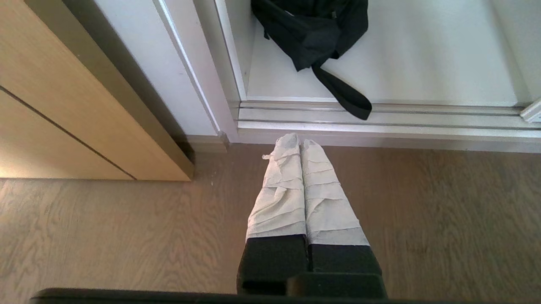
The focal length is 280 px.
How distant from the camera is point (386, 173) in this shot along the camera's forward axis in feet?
2.46

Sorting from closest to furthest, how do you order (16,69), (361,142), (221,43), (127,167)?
(16,69) < (221,43) < (127,167) < (361,142)

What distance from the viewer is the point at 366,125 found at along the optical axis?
73.2cm

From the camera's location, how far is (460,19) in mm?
840

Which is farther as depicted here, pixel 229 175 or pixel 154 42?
pixel 229 175

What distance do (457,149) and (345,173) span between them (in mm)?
330

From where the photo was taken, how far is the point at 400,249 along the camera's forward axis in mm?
661

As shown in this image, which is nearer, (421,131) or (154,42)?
(154,42)

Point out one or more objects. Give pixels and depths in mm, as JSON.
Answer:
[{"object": "wood-grain floor", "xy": [126, 236], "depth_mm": 693}]

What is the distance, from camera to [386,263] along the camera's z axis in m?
0.65

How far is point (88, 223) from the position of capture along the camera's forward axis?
711mm

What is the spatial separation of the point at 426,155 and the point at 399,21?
42.6 cm

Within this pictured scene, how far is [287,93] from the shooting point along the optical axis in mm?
764

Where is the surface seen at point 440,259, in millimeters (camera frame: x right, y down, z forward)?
(402, 251, 647)

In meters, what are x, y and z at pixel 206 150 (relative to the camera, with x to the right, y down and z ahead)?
(-0.188, -0.013, 0.785)

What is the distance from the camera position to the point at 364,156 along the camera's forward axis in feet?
2.54

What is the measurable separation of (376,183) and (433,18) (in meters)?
0.56

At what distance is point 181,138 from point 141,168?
0.13 meters
